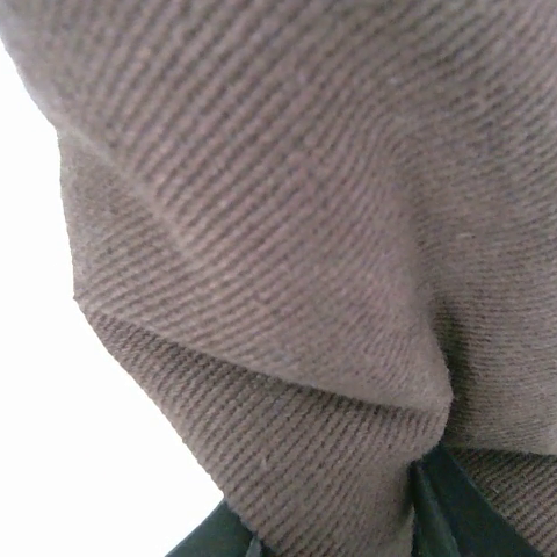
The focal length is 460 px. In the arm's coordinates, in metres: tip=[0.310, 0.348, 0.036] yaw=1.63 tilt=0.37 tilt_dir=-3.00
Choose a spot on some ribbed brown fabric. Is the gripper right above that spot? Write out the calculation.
Ribbed brown fabric: pixel (375, 231)
Where the gripper would land: (351, 393)
Error right in the image ≈ 0.005 m
Error up in the image ≈ 0.044 m
Image right, in the arm's axes = (cos(yaw), sin(yaw)) = (cos(1.63), sin(1.63)) = (-0.059, 0.998)
Image up, in the arm's axes = (-sin(yaw), cos(yaw)) = (-0.998, -0.059)
Move = error right · image right + error up · image up = 0.005 · (-0.059, 0.998) + 0.044 · (-0.998, -0.059) = (-0.044, 0.002) m
New position = tip + move = (0.310, 0.348) + (-0.044, 0.002) = (0.266, 0.350) m
Distance to move = √((-0.044)² + 0.002²) = 0.044 m
Lined up (within 0.02 m)? 0.044 ≥ 0.02, so no
